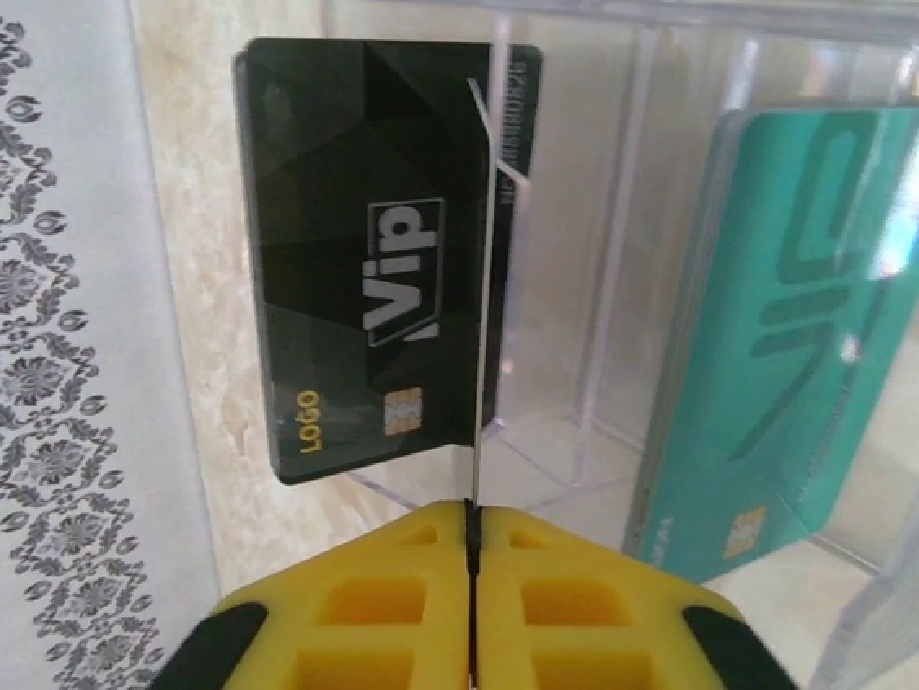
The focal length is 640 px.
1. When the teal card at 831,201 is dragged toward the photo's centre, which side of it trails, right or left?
Right.
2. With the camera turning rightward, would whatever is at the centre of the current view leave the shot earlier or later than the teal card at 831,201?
Earlier.
